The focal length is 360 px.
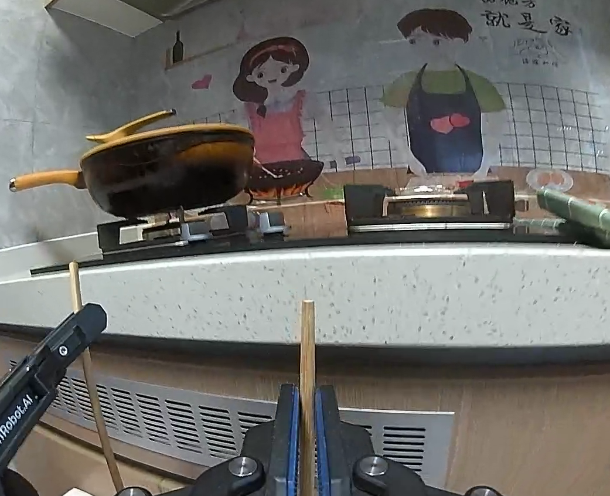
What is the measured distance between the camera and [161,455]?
0.956 ft

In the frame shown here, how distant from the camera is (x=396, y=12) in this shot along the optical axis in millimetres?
693

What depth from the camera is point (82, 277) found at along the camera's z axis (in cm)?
26.2

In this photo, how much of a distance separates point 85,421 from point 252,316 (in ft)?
0.968

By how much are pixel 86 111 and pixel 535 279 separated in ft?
3.293

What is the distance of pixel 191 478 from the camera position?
0.282 meters

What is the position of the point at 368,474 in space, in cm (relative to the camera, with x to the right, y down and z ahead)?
(1.4, 5.0, 6.8)

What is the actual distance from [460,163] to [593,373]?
0.603 meters

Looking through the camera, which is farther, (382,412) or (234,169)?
(234,169)

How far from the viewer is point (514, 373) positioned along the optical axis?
0.189m

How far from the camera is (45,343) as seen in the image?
15.5 cm

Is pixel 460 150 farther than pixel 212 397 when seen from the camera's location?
Yes

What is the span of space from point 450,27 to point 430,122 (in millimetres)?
249

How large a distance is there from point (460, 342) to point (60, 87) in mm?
976

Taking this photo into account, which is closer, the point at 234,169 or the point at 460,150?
the point at 234,169

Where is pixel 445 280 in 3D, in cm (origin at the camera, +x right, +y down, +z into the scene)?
(7.2, 1.5, 17.7)

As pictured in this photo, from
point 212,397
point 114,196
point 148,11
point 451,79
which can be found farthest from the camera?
point 148,11

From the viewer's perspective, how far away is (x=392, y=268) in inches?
7.30

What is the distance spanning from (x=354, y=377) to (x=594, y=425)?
18.4cm

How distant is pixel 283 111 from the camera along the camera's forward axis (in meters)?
0.805

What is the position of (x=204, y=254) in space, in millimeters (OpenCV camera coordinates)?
(-69, 3, 243)

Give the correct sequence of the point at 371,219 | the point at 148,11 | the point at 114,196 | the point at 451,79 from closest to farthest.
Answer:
the point at 371,219 → the point at 114,196 → the point at 451,79 → the point at 148,11

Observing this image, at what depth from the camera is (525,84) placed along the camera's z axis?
0.626 m
